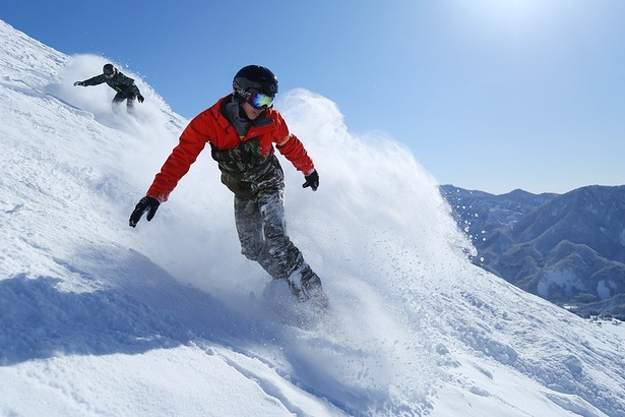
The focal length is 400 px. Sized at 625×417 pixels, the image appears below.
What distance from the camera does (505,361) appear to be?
7.39 metres

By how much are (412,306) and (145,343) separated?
4.75 metres

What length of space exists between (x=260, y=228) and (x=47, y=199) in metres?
2.10

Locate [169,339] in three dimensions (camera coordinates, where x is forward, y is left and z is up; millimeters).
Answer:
(2492, 889, -810)

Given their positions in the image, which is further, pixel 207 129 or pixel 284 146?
pixel 284 146

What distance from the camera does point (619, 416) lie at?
7512 mm

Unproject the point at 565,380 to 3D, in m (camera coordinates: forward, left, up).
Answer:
(7.65, -4.82, -3.28)

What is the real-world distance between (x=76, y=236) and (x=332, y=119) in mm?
8833

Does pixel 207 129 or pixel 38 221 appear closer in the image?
pixel 38 221

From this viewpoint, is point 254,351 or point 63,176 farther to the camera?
point 63,176

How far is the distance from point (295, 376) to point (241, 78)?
8.59ft

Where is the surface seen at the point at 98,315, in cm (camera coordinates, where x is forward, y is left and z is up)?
(236, 126, -63)

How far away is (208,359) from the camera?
245cm

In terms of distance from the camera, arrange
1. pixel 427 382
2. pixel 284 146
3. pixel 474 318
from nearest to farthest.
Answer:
pixel 427 382, pixel 284 146, pixel 474 318

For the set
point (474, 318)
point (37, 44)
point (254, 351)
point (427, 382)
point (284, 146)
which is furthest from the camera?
point (37, 44)

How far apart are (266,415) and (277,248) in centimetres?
221

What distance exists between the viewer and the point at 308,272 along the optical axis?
4246mm

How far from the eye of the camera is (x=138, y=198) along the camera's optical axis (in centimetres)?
563

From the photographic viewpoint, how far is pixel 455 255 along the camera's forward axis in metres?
12.4

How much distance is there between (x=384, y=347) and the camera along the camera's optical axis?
12.8 feet

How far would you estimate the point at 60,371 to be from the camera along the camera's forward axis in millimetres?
1713

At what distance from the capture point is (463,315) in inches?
331

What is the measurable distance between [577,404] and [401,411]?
5397 millimetres
